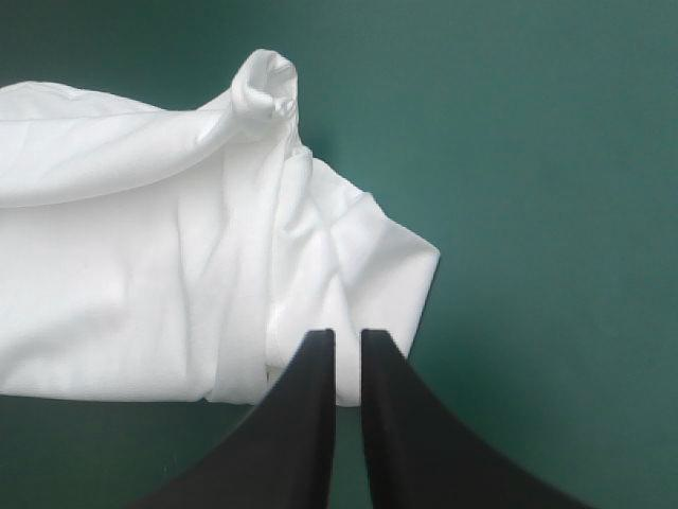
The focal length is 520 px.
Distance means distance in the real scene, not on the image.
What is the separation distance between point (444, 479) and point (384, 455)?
0.045 ft

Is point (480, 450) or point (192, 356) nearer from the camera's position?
point (480, 450)

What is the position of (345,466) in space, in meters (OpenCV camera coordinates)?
(0.004, 0.105, 0.234)

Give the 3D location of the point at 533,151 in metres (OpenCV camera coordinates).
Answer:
(0.093, -0.037, 0.249)

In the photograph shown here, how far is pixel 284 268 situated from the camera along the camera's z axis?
0.245 metres

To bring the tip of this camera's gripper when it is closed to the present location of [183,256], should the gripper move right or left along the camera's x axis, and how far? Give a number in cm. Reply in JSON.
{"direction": "left", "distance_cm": 8.1}

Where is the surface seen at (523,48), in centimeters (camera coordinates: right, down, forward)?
(9.2, -9.0, 26.2)

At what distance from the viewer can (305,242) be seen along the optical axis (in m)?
0.246

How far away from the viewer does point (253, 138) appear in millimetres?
271

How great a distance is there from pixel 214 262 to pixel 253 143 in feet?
0.213

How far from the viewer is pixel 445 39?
27.2 cm

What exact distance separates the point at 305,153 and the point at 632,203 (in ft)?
0.490

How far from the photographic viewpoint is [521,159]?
24.9cm

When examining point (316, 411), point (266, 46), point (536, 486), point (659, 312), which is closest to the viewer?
point (536, 486)

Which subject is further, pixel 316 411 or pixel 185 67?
pixel 185 67

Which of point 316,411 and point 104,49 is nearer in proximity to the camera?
point 316,411

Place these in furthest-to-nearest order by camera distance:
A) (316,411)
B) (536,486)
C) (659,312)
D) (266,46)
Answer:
(266,46) > (659,312) > (316,411) > (536,486)

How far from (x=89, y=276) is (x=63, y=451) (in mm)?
88

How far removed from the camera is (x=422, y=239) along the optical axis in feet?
0.806

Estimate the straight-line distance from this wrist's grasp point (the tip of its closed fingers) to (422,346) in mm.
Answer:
124

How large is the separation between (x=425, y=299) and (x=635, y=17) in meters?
0.169

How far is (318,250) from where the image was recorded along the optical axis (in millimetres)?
245

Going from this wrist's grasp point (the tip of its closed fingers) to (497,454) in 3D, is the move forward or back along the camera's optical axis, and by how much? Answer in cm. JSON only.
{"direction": "back", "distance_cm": 5.0}

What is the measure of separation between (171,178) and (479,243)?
16.5cm

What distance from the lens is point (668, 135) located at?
0.779 ft

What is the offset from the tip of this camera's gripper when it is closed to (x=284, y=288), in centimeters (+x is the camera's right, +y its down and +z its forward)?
(-2.6, -0.5, 12.1)

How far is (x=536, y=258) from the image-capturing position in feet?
0.779
